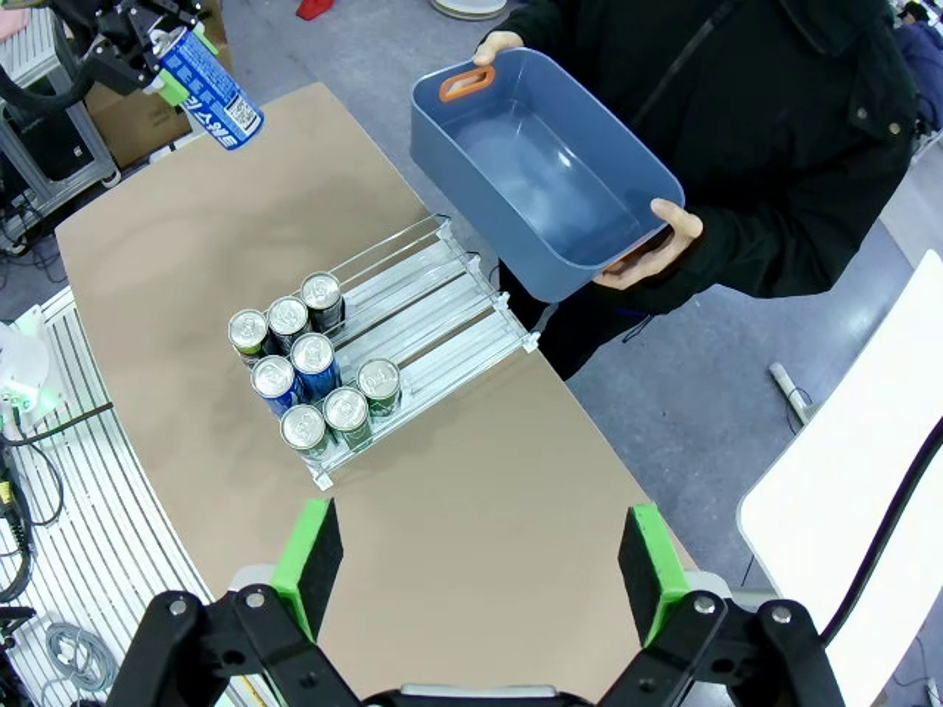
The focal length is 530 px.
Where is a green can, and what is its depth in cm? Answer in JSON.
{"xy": [345, 405], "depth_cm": 59.3}
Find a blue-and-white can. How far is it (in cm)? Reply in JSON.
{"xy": [217, 102], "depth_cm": 39.6}
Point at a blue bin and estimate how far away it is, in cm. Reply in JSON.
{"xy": [554, 183], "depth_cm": 60.9}
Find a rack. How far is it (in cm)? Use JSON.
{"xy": [423, 308], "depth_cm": 79.3}
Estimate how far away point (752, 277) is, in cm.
60.4
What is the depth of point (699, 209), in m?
0.550
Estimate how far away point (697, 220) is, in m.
0.514
